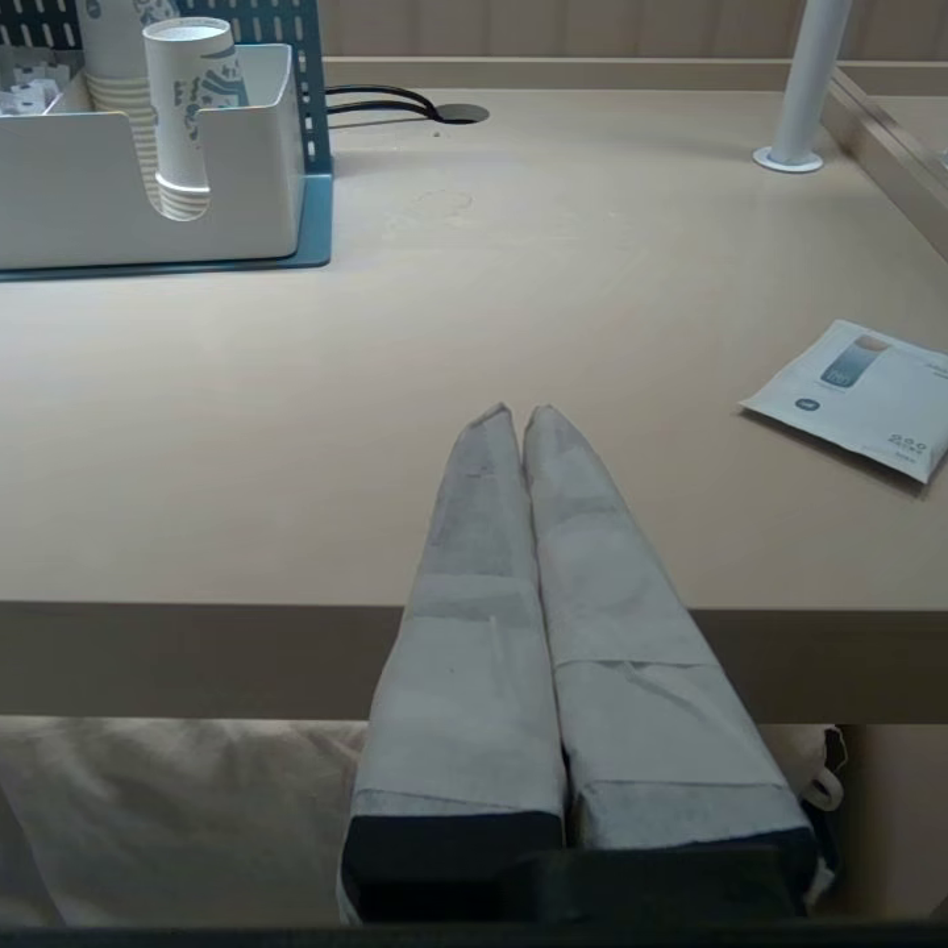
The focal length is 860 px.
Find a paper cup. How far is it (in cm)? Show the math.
Pixel: (196, 77)
Endpoints: (154, 109), (248, 97)
Span in the image = √((248 − 154)² + (109 − 97)²) = 95 px
Real span ≈ 5.7 cm
Distance from the camera = focal length × real span / span in the image = 860 × 5.7 / 95 = 51.6 cm
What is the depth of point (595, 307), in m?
0.539
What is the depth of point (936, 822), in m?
0.592
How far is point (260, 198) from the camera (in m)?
0.547
